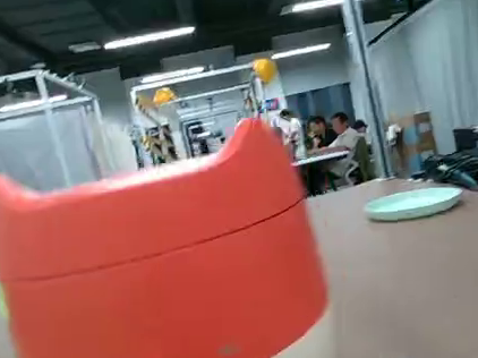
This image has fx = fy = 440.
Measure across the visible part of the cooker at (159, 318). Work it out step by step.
True span ≈ 15.8 cm
Edges: (15, 349), (326, 283)
Apparent span = √((326 - 15)² + (349 - 283)²) = 318 px
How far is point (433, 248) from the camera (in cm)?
59.2
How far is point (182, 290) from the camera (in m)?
0.18
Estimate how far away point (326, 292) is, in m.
0.26
